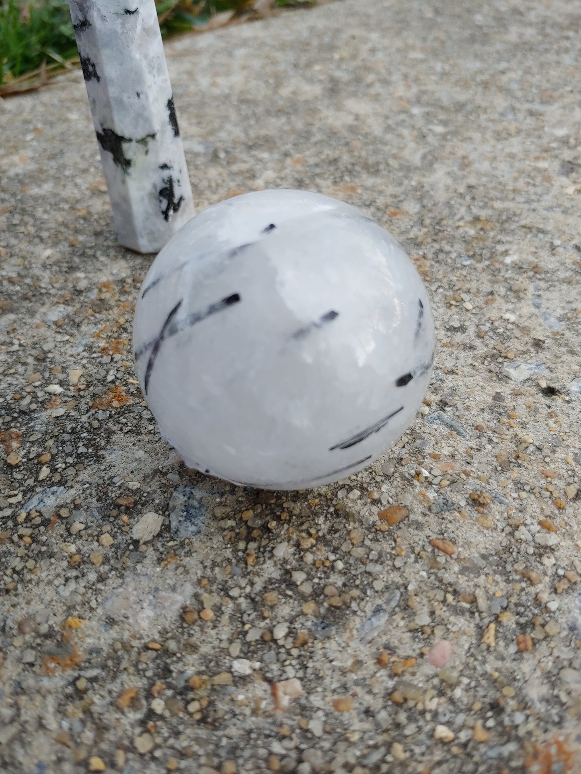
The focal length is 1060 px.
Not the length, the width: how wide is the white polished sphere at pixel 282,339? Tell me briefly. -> roughly 5.9 centimeters
